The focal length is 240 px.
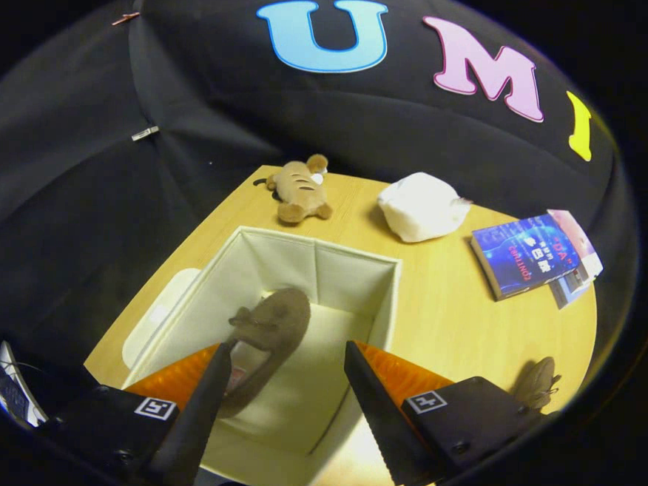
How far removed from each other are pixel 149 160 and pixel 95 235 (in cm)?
34.6

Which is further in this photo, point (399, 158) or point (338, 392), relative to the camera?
point (399, 158)

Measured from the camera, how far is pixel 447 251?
1.486 ft

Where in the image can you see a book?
(524, 254)

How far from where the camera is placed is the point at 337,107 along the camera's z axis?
1.810 ft

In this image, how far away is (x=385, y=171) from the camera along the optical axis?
0.669 m

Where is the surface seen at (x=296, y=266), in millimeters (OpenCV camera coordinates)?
(-33, 33, 289)

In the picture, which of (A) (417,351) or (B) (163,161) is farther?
(B) (163,161)

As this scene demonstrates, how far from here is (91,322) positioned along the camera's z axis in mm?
480

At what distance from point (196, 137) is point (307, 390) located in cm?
87.1

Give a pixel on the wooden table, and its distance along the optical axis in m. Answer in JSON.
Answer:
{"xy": [444, 299], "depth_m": 0.373}

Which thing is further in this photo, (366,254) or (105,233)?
(105,233)

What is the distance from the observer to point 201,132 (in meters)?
0.666

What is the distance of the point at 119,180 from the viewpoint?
54.1 cm

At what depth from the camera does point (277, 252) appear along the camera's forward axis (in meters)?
0.277

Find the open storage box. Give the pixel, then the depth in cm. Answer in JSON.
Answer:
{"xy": [318, 260], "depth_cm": 26.4}

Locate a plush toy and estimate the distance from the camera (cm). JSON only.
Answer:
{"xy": [299, 189], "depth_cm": 49.7}

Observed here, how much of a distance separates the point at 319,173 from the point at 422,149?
29.5 cm

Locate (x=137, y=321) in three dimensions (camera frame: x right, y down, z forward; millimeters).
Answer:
(-334, 165, 325)

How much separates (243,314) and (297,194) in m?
0.299

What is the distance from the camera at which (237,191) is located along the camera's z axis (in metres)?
0.616
